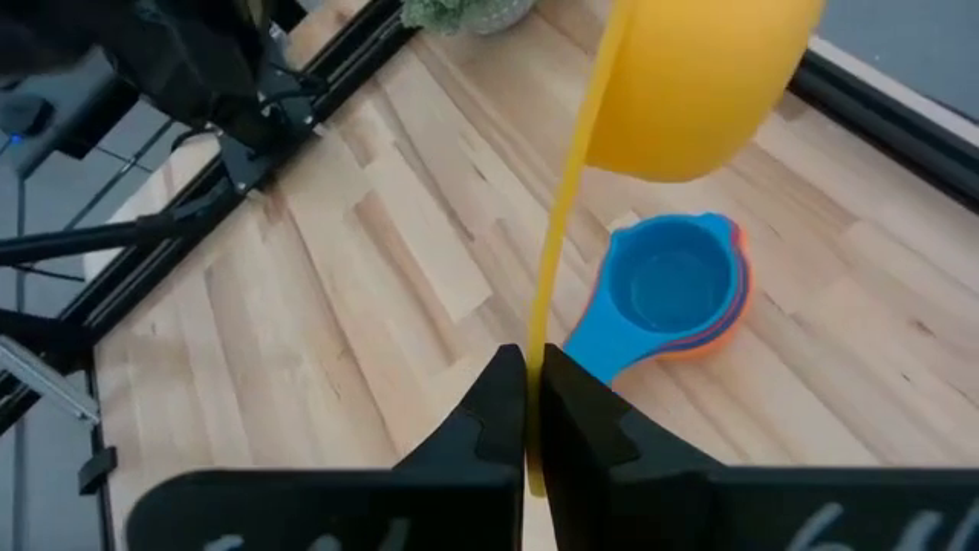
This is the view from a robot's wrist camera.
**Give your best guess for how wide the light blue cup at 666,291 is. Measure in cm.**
9.4 cm.

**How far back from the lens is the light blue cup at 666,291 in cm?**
30.9 cm.

